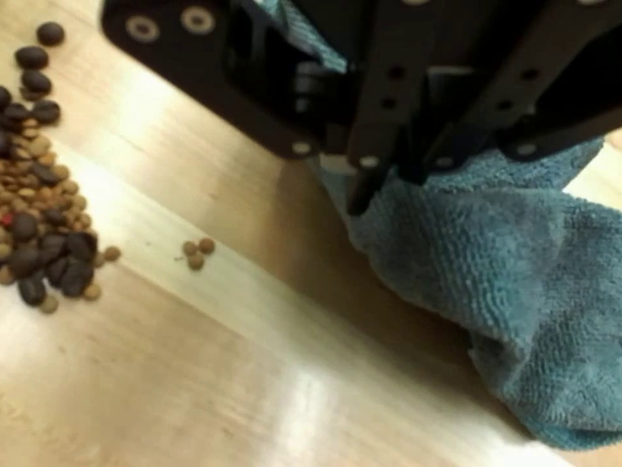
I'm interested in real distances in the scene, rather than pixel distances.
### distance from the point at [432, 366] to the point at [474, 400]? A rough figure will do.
~25 mm

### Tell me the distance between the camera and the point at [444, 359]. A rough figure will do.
~224 mm

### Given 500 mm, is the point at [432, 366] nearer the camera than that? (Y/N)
Y

